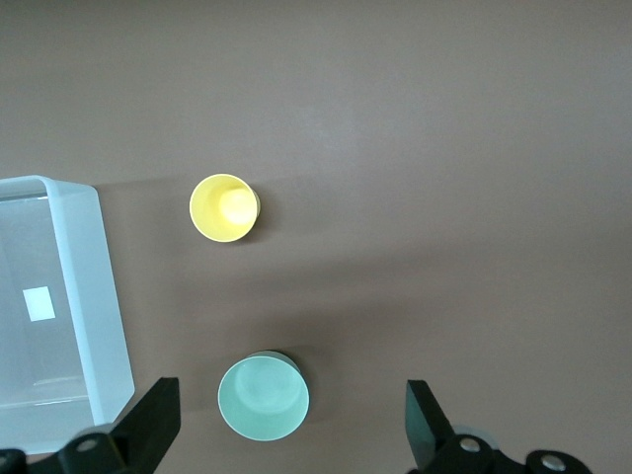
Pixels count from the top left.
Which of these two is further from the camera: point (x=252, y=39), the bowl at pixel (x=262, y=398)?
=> The bowl at pixel (x=262, y=398).
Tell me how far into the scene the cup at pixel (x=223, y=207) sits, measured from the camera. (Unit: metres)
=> 0.507 metres.
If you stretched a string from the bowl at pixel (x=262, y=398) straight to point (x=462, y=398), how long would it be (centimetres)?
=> 29.0 centimetres.
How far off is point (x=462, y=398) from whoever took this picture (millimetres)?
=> 551 millimetres.
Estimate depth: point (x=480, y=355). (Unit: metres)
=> 0.541 metres.
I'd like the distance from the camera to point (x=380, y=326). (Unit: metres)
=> 0.535 metres.
